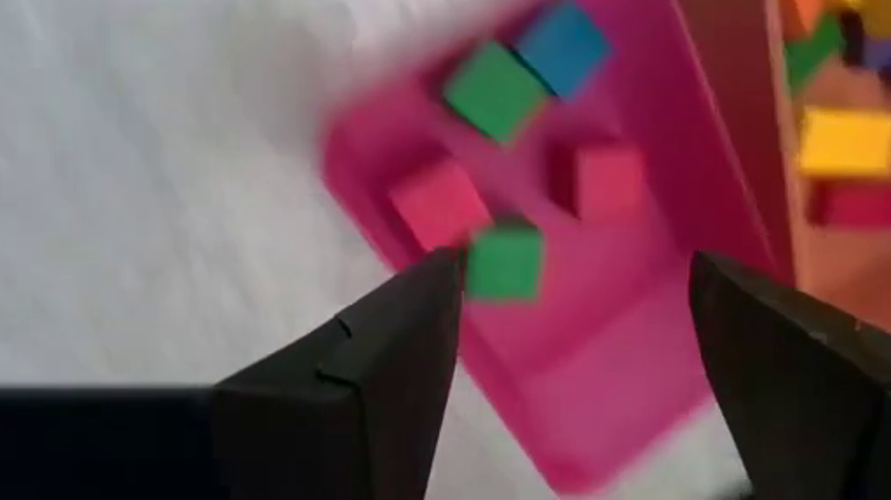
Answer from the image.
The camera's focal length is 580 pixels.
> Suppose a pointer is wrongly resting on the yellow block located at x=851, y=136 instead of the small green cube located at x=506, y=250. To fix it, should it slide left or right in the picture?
left
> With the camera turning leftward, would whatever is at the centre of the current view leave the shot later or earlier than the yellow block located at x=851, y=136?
later
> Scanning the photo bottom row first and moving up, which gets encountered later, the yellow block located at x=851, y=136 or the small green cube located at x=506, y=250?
the yellow block
